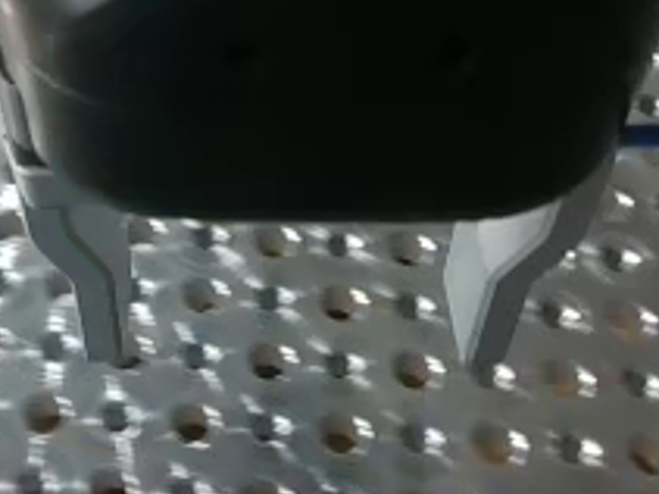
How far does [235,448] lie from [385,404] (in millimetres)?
30

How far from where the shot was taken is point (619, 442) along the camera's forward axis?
0.182 m

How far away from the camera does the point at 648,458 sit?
18.1 centimetres

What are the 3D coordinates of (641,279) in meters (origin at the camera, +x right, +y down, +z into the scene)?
(0.063, 0.007, 0.203)

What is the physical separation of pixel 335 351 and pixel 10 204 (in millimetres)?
77

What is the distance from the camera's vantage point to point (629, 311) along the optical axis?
198 millimetres

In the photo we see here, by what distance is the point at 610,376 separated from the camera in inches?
7.47

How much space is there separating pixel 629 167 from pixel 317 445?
0.317 ft

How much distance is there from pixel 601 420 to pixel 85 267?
0.102m

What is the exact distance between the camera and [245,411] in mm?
179

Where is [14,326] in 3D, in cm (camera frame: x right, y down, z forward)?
(-6.3, 1.6, 18.4)

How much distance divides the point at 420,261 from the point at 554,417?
0.041 meters

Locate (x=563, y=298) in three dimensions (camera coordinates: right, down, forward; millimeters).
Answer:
(47, 11, 199)

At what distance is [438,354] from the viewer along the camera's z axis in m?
0.189

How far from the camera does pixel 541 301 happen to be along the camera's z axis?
0.649 ft

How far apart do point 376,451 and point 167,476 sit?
3.9 centimetres

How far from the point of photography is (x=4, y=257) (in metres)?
0.193

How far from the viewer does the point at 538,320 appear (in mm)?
195
